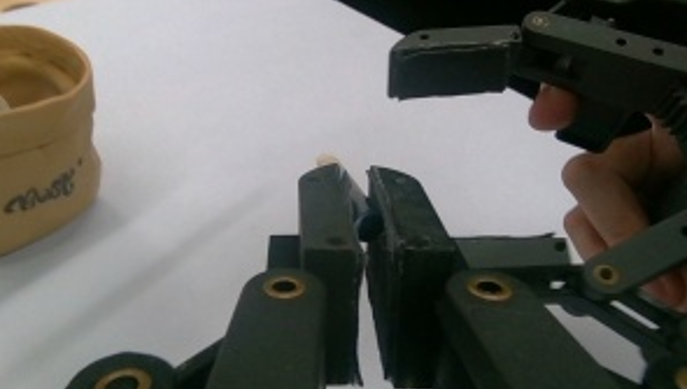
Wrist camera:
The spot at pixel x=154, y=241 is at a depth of 10.0in.
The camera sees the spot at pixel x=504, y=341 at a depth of 2.5in.
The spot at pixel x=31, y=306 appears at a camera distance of 8.2in.
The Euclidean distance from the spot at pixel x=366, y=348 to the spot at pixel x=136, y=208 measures 5.6in.
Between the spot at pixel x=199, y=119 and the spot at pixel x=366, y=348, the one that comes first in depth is the spot at pixel x=366, y=348.
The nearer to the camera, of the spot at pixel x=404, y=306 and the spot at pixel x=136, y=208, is the spot at pixel x=404, y=306.
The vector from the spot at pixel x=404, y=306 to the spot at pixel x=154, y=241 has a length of 7.9in.
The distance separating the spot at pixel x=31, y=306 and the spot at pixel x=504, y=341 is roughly 8.5in.
